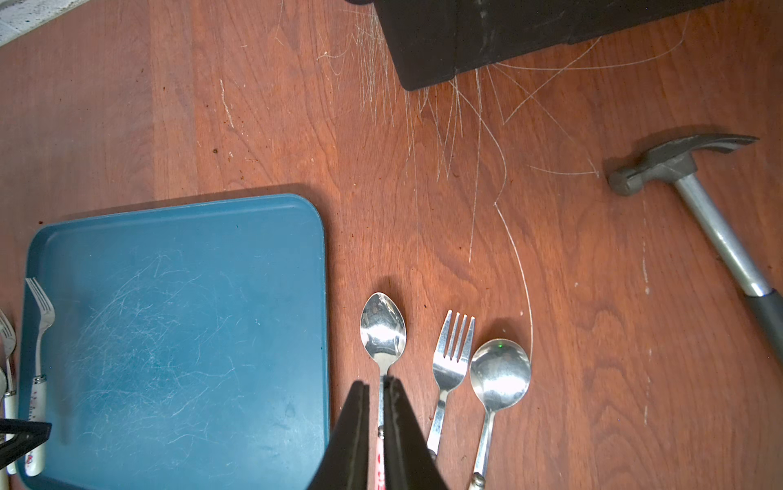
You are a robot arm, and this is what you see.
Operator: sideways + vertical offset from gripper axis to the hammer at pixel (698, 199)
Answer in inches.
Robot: The gripper should go 7.1 inches right and 1.5 inches up.
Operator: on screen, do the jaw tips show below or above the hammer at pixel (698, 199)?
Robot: In the shot, the jaw tips are below the hammer at pixel (698, 199).
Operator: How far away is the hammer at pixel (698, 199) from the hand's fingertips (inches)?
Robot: The hammer at pixel (698, 199) is 8.1 inches away.
